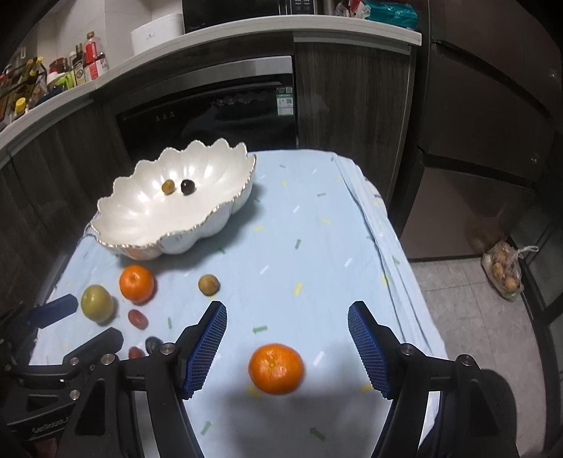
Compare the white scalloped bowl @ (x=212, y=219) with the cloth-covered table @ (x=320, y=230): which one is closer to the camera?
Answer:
Of the two, the white scalloped bowl @ (x=212, y=219) and the cloth-covered table @ (x=320, y=230), the one nearest the camera is the white scalloped bowl.
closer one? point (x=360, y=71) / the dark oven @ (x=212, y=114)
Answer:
Of point (x=360, y=71) and the dark oven @ (x=212, y=114), the camera is closer to point (x=360, y=71).
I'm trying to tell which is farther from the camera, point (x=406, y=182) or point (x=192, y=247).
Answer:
For point (x=406, y=182) versus point (x=192, y=247), the deeper object is point (x=406, y=182).
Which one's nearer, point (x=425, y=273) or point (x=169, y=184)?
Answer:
Depth-wise, of point (x=425, y=273) and point (x=169, y=184), the nearer is point (x=169, y=184).
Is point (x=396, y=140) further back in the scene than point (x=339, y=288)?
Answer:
Yep.
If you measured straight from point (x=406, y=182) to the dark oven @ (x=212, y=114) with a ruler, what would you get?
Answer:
Straight-line distance, point (x=406, y=182) to the dark oven @ (x=212, y=114): 61.7 cm.
